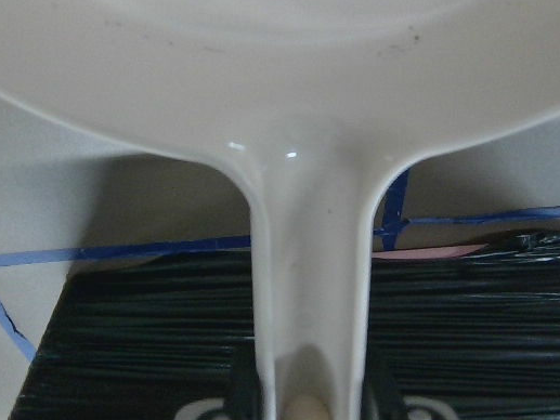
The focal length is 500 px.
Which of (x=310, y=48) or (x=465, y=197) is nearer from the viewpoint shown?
(x=310, y=48)

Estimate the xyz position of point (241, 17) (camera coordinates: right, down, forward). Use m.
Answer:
(-0.014, -0.069, 0.179)

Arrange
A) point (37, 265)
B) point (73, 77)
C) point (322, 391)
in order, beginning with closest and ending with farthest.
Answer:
point (73, 77)
point (322, 391)
point (37, 265)

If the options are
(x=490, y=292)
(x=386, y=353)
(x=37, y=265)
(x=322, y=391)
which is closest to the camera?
(x=322, y=391)

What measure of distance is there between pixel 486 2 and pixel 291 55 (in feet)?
0.230

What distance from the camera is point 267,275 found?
0.154 meters

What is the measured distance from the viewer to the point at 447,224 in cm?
27.8

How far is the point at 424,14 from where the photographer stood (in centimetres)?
17.9

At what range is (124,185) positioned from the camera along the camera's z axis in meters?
0.244

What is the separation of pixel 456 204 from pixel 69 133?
0.641ft

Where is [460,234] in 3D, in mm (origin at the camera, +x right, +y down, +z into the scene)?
(101, 14, 283)

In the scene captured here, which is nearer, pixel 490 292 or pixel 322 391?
pixel 322 391

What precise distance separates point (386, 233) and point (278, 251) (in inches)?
5.48

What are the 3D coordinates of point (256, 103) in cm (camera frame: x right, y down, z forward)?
(-0.8, -3.5, 16.2)

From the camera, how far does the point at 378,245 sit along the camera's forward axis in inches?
11.24

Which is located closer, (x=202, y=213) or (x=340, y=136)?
(x=340, y=136)

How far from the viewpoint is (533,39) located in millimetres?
158

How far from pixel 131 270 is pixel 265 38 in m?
0.155

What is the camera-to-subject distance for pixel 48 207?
249mm

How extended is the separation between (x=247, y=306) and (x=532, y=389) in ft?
0.438

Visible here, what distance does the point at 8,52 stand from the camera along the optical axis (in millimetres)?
134

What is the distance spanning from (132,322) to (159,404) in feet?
0.155

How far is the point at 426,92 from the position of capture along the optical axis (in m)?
0.161
